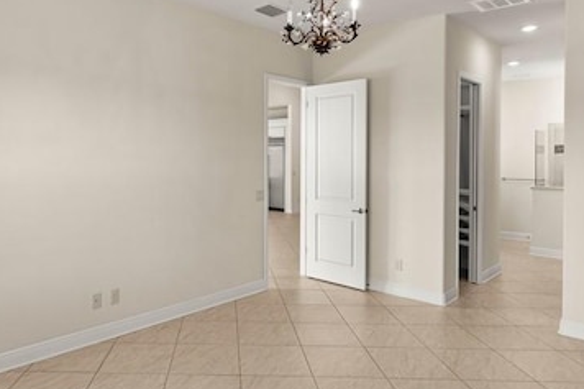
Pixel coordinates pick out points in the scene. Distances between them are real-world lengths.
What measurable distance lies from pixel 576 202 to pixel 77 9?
14.0 ft

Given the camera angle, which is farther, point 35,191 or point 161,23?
point 161,23

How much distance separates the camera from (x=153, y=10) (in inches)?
141

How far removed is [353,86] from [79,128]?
299 cm

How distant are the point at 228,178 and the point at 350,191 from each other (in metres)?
1.42

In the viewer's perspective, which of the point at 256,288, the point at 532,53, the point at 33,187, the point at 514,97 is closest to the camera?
the point at 33,187

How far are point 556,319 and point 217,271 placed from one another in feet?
10.2

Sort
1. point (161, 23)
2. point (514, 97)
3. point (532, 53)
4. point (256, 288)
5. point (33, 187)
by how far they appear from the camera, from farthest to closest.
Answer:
point (514, 97) → point (532, 53) → point (256, 288) → point (161, 23) → point (33, 187)

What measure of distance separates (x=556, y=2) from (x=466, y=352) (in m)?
3.15

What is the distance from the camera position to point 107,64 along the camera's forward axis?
10.7 ft

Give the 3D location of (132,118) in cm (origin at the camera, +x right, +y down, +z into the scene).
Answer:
(-133, -62, 348)

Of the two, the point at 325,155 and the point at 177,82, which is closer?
the point at 177,82

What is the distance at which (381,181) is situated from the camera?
5.05m

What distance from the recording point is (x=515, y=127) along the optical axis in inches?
337

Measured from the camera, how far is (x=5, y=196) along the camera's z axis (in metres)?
2.73

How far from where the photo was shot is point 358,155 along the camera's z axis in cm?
502

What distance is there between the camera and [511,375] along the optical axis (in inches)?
134

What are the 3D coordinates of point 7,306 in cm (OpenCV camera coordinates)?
(-194, 76, 281)

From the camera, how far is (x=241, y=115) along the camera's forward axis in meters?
4.53

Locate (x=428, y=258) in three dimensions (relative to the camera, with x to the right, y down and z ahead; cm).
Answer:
(131, 62, 483)

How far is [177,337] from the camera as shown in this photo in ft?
11.9

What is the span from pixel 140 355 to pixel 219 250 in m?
1.37

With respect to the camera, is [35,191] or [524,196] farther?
[524,196]
